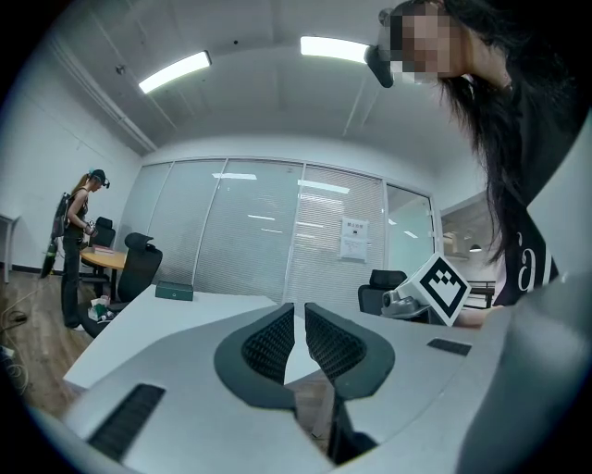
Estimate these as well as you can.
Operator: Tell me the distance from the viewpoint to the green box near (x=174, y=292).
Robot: 66 cm
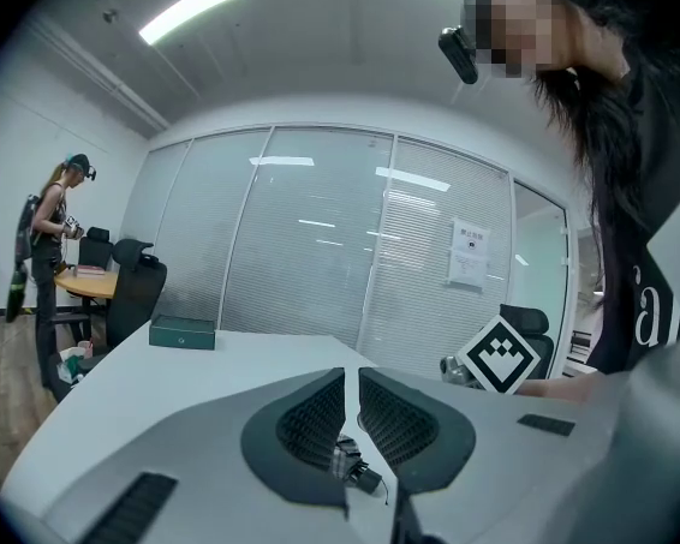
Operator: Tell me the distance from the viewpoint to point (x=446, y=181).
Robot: 120 cm
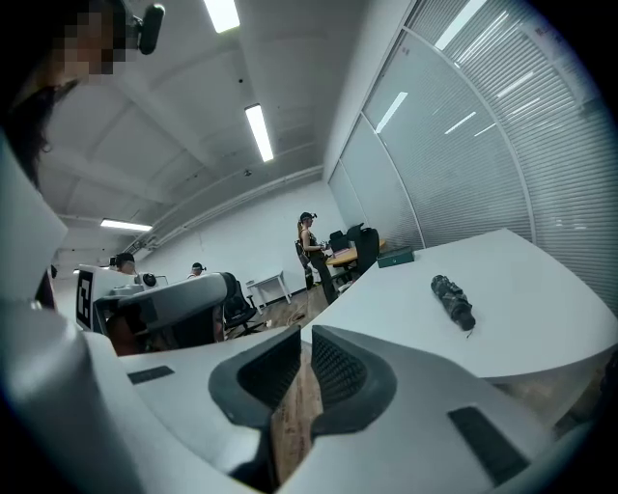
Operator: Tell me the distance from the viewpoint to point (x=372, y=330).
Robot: 43 cm
